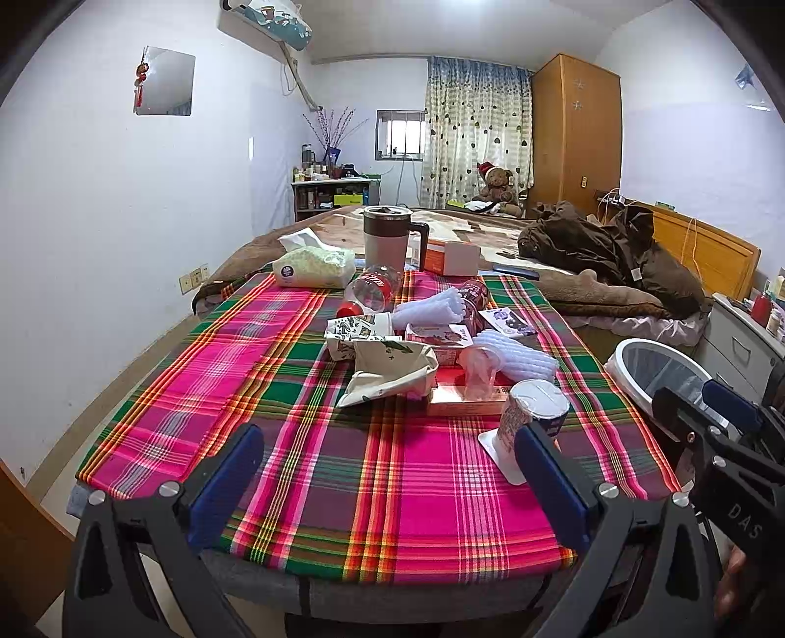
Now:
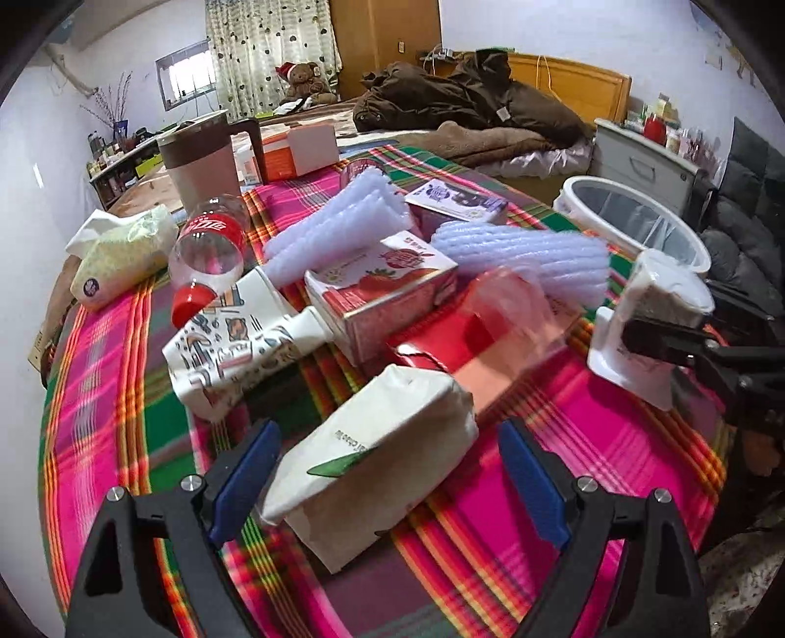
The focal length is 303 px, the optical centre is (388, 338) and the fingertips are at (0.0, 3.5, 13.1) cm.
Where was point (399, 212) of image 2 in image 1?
[455, 312]
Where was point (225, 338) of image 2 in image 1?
[358, 333]
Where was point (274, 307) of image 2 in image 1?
[386, 331]
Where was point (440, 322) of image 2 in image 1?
[451, 369]
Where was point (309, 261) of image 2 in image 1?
[411, 319]
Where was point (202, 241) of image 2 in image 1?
[368, 287]
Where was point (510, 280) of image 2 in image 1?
[480, 356]
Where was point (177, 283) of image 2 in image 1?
[346, 299]
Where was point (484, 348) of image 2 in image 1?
[460, 386]
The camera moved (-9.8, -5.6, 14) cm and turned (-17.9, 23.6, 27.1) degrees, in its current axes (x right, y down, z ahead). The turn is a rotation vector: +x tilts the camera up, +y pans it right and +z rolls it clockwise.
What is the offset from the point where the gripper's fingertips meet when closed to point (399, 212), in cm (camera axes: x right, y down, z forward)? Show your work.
Match in image 1: (455, 312)
Lens distortion: small
Without the rotation = (455, 312) rotated by (17.9, -23.6, -27.1) degrees = (287, 212)
Shift in x = 287 - 399 = -112 px
Pixels from centre = 287 - 388 = -101 px
Depth = (focal length * move right - pixels from centre * move ahead) / shift = (303 * (-9.8) - (-101) * 14) / (-112) = (-2969.4 - (-1414)) / (-112) = -1555.4 / (-112) = 13.9 cm
Right of the camera ≈ 0.5 cm
Down from the camera ≈ -6.2 cm
Offset = (right, down, depth) - fingertips = (0.5, -6.2, 13.9) - (0.0, 3.5, 13.1) = (0.5, -9.7, 0.8) cm
Is that point where the fingertips would close? no
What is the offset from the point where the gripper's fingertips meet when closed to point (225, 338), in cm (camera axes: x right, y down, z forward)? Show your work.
Match in image 1: (358, 333)
Lens distortion: noticeable, but triangulation still works here
Without the rotation = (358, 333) rotated by (17.9, -23.6, -27.1) degrees = (193, 280)
Shift in y = 280 - 338 = -58 px
Pixels from centre = 280 - 338 = -58 px
Depth = (focal length * move down - pixels from centre * move ahead) / shift = (303 * (-5.6) - (-58) * 14) / (-58) = (-1696.8 - (-812)) / (-58) = -884.8 / (-58) = 15.3 cm
Right of the camera ≈ -9.2 cm
Down from the camera ≈ 0.0 cm
Offset = (right, down, depth) - fingertips = (-9.2, 0.0, 15.3) - (0.0, 3.5, 13.1) = (-9.2, -3.5, 2.2) cm
Is that point where the fingertips would close? no
